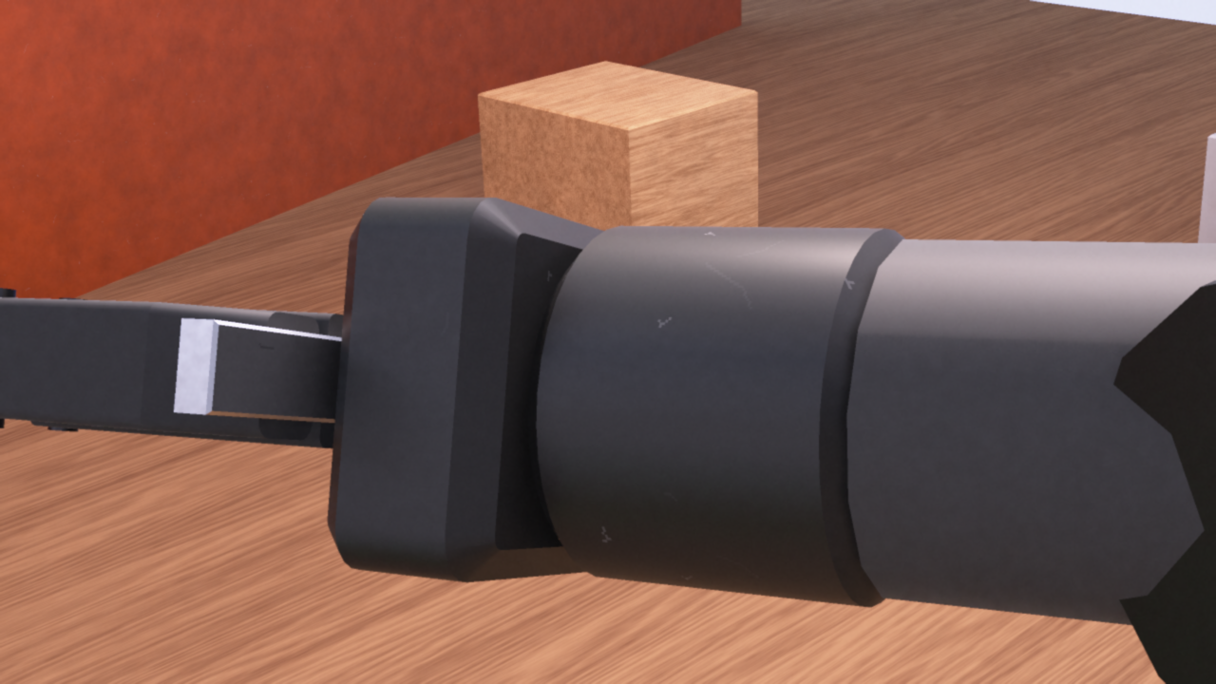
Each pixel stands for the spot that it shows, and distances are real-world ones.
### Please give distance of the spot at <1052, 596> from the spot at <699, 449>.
1.8 in

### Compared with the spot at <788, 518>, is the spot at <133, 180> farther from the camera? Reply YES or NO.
YES.

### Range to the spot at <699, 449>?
Roughly 8.5 in.

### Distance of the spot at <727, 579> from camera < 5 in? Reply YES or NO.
NO.

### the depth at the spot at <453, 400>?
Estimated at 8.7 in.

